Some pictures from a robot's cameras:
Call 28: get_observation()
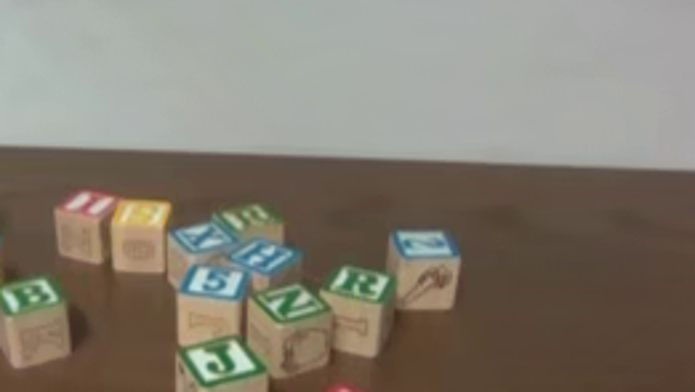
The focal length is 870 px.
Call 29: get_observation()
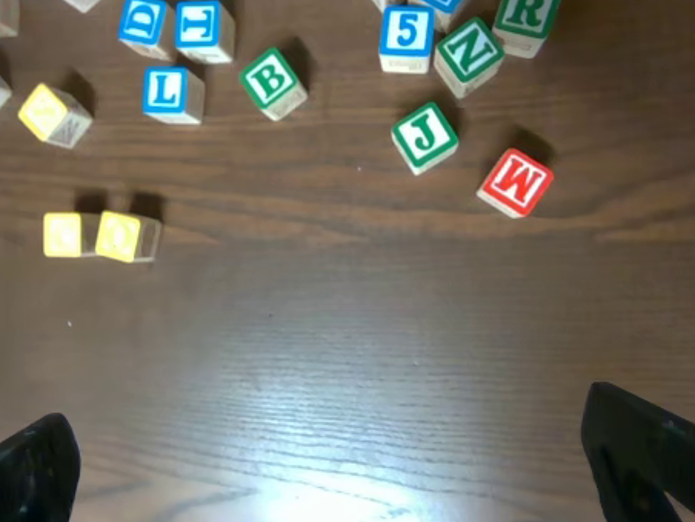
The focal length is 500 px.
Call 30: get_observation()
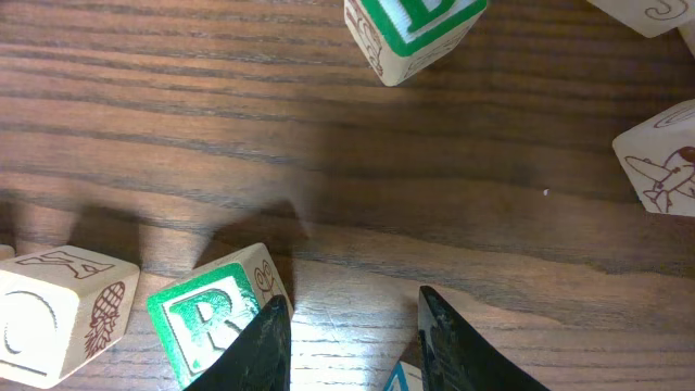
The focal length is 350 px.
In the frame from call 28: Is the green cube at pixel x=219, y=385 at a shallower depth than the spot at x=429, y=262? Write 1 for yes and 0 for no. 1
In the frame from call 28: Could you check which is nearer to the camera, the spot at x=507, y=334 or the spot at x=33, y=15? spot at x=507, y=334
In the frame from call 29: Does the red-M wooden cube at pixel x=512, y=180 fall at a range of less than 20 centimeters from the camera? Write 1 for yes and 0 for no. 0
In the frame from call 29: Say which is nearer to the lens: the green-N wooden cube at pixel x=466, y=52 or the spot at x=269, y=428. green-N wooden cube at pixel x=466, y=52
